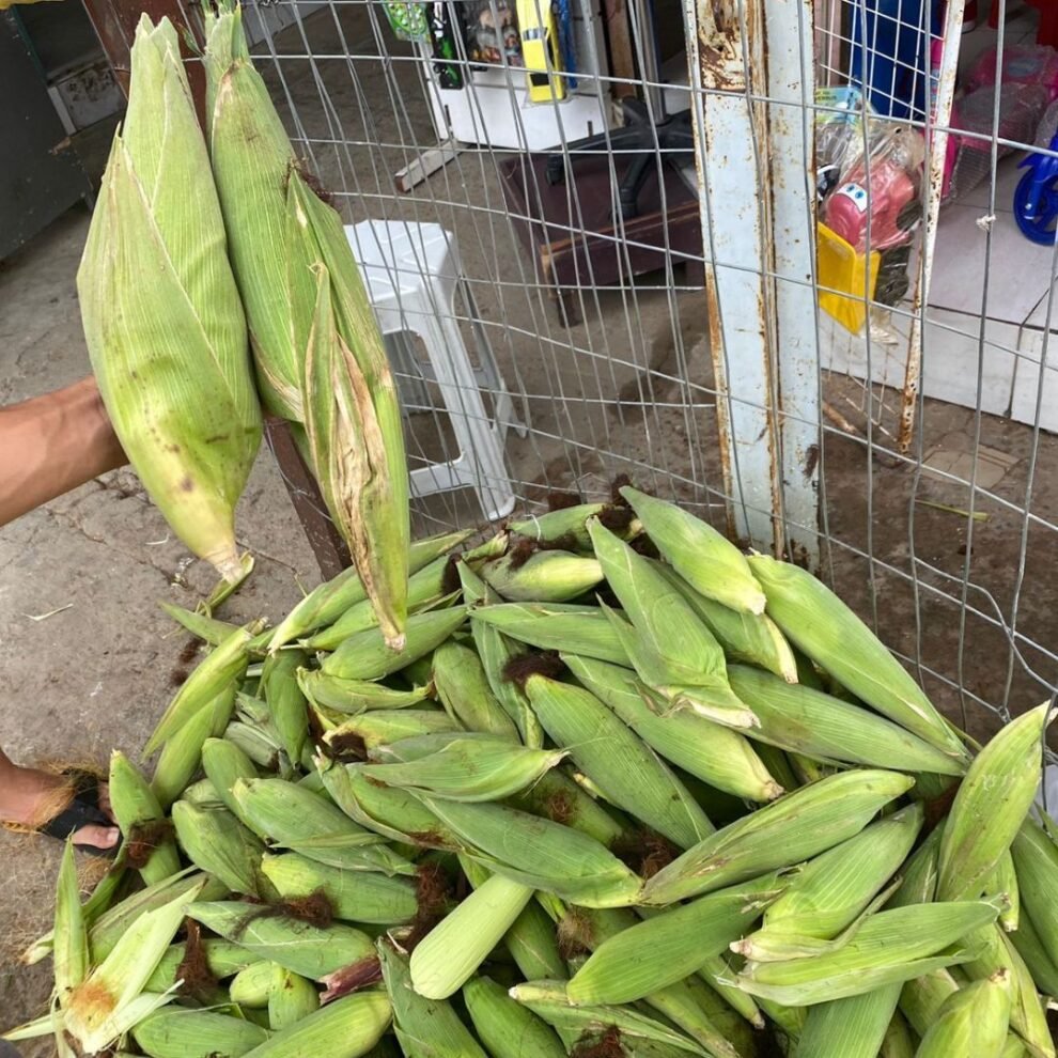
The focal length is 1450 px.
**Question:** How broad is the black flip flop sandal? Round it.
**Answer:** I'd say 0.1 meters.

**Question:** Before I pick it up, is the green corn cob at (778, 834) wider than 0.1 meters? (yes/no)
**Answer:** no

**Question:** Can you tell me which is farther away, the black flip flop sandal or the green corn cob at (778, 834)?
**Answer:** The farther one is the black flip flop sandal.

